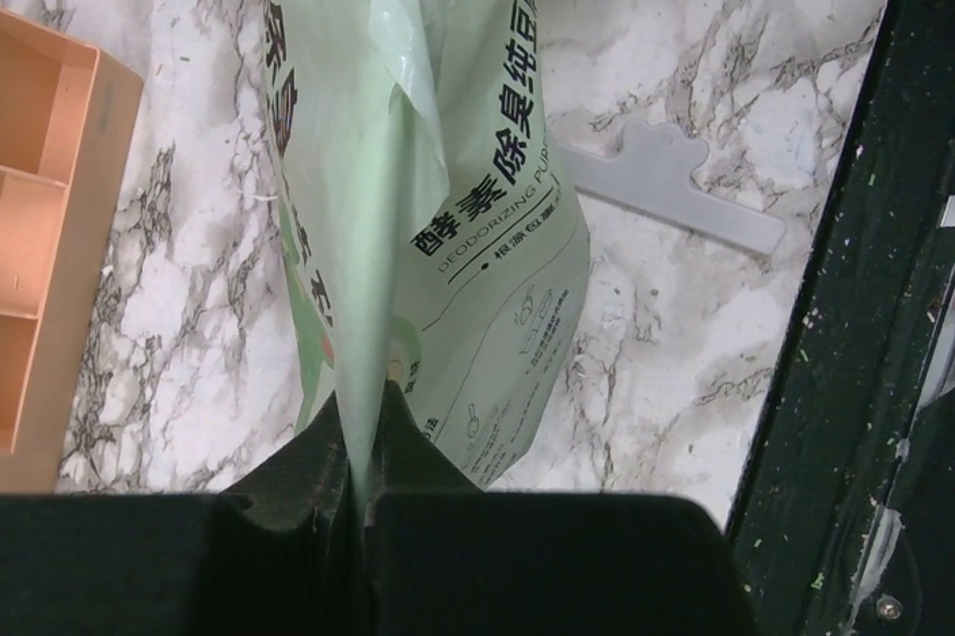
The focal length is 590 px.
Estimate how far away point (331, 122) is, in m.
0.104
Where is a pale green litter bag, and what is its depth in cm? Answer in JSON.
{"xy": [475, 252], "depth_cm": 15.7}
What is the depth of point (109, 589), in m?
0.031
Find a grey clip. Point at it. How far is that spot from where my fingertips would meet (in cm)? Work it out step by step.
Where the fingertips would meet: at (369, 392), depth ≈ 14.9 cm
Grey clip: at (643, 178), depth ≈ 31.8 cm
Forward = object depth − fingertip depth = 31.8 − 14.9 = 16.9 cm
Right of the fingertips ≈ 14.1 cm
Down from the fingertips ≈ -9.5 cm
Distance = √(forward² + right² + down²) = √(16.9² + 14.1² + (-9.5)²) = 24.0 cm
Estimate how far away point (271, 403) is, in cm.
36.0
